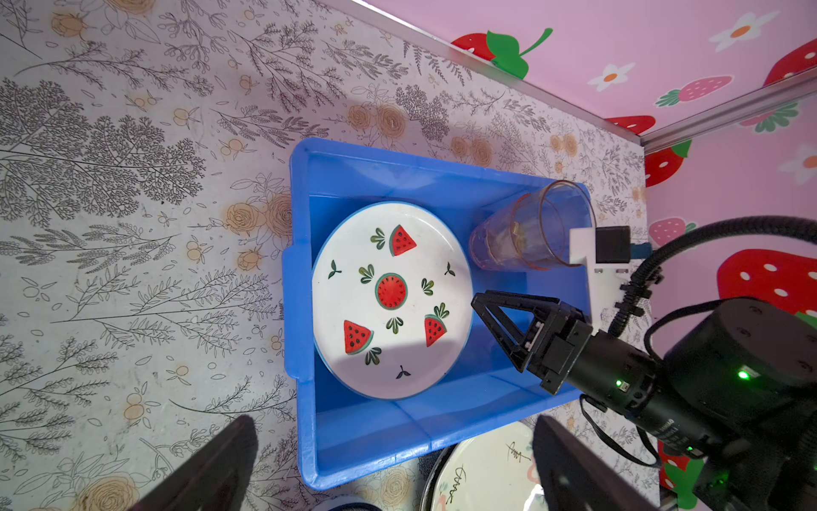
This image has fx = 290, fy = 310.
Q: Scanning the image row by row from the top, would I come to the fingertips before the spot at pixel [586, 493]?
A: yep
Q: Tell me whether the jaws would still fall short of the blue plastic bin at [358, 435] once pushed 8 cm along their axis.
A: yep
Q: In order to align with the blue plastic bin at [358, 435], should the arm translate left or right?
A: left
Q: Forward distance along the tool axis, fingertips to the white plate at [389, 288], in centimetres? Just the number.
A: 22.2
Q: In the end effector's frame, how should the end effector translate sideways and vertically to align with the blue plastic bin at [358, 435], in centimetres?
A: left by 3.1, then down by 15.1
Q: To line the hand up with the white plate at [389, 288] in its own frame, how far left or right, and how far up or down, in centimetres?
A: left by 0.4, then down by 7.8
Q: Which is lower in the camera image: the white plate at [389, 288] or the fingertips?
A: the fingertips
